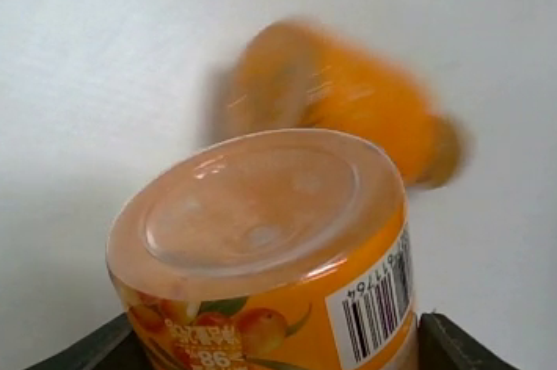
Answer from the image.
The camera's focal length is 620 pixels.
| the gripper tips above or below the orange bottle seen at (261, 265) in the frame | below |
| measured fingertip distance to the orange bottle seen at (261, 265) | 4.6 centimetres |
